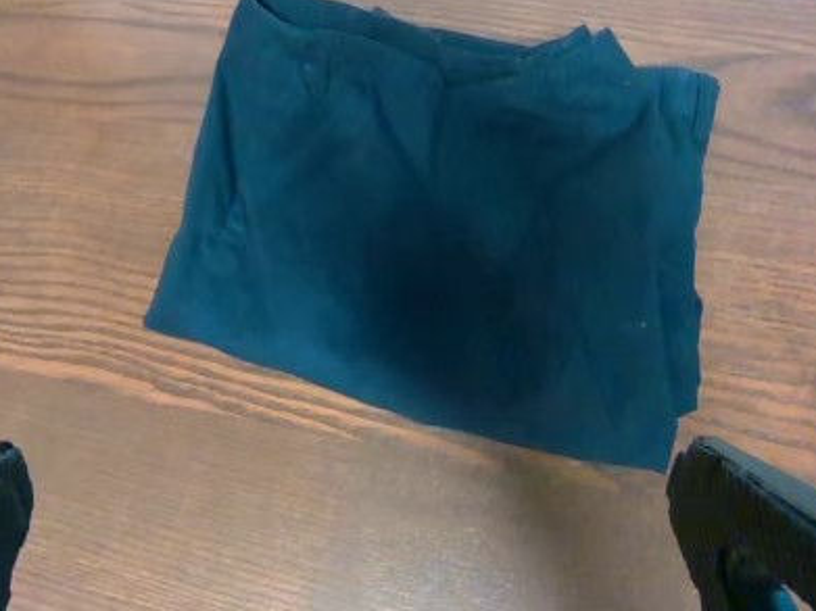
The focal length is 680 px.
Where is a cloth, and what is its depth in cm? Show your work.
Location: (433, 255)
Opposite edges: (196, 151), (694, 269)
Size in the image = √((694 - 196)² + (269 - 151)²) = 512 px
Actual size ≈ 28.1 cm
Depth = focal length · actual size / size in the image = 680 · 28.1 / 512 = 37.3 cm
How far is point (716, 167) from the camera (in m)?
0.410
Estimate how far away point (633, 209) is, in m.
0.361
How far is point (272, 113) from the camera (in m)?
0.381
